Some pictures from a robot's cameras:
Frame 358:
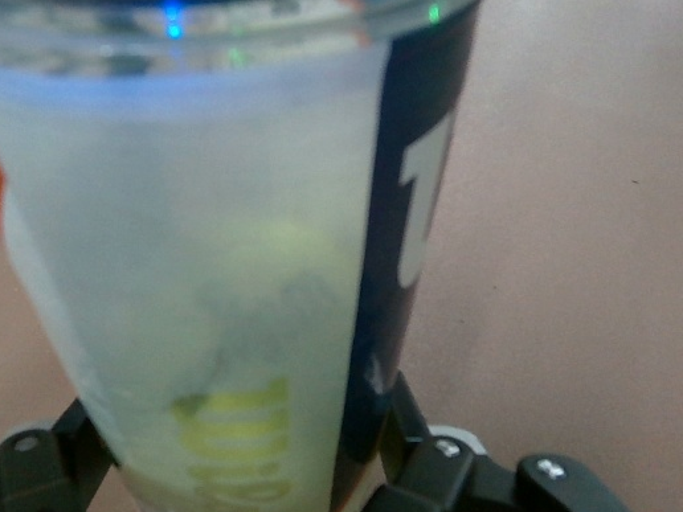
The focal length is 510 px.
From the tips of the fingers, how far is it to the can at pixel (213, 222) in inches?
4.7 inches
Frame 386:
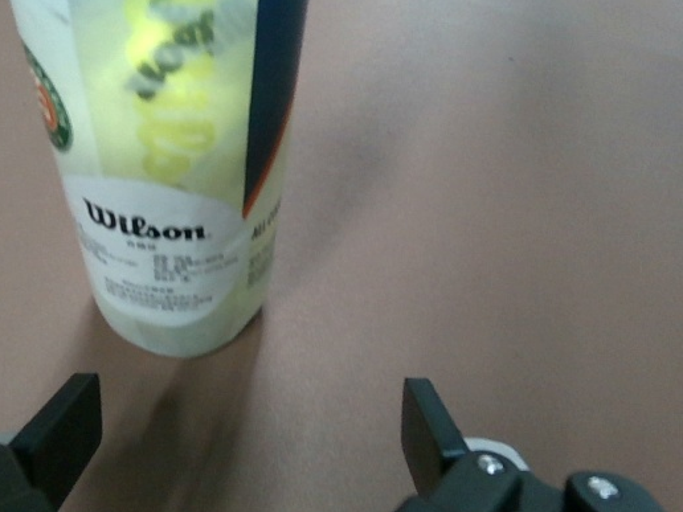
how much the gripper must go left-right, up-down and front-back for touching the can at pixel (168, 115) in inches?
Left 0.7 inches, up 3.5 inches, back 1.5 inches
